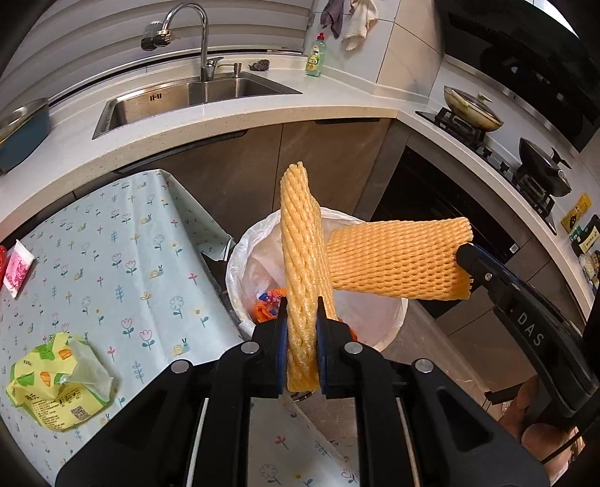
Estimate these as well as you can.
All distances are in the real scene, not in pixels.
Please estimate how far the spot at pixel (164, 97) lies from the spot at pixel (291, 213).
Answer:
about 86.7 centimetres
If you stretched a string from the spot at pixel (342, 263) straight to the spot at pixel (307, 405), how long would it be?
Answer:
about 84.6 centimetres
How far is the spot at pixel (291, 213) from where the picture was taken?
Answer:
about 13.2 centimetres
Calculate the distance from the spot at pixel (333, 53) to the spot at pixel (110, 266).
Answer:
about 114.7 centimetres
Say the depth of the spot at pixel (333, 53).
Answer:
about 79.5 centimetres
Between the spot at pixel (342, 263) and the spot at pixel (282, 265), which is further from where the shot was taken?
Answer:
the spot at pixel (282, 265)
